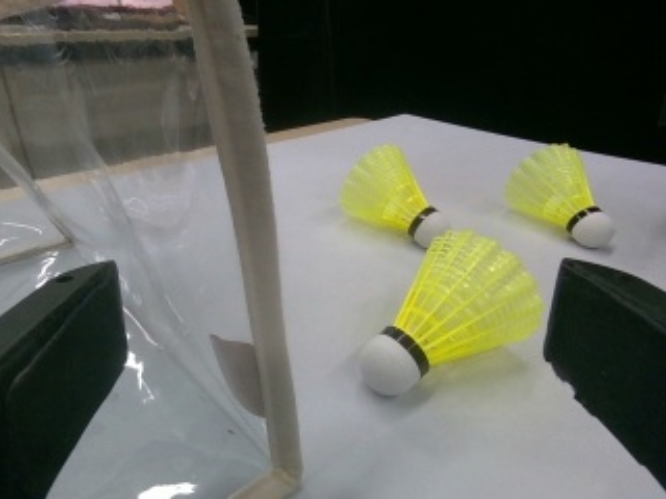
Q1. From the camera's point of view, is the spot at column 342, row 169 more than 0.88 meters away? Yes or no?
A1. no

